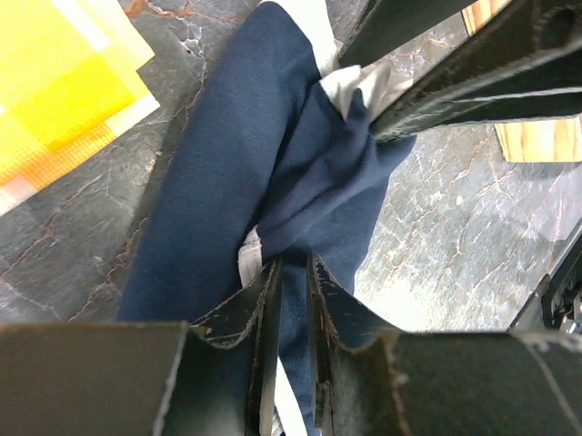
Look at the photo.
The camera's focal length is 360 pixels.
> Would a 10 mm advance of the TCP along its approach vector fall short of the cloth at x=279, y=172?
yes
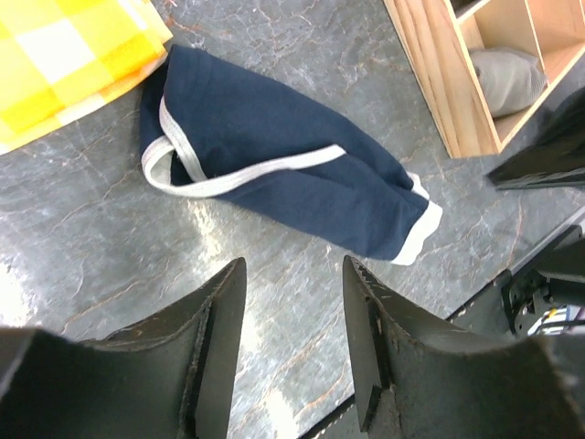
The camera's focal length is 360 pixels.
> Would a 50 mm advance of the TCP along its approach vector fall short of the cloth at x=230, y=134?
yes
